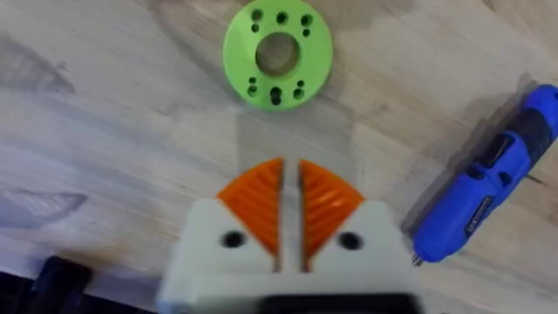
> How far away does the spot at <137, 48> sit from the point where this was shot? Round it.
That's 26 centimeters.
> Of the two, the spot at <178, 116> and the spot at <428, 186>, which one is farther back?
The spot at <428, 186> lies farther out.
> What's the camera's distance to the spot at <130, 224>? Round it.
Looks like 33 centimeters.
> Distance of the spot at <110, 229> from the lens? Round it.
33 centimeters from the camera.
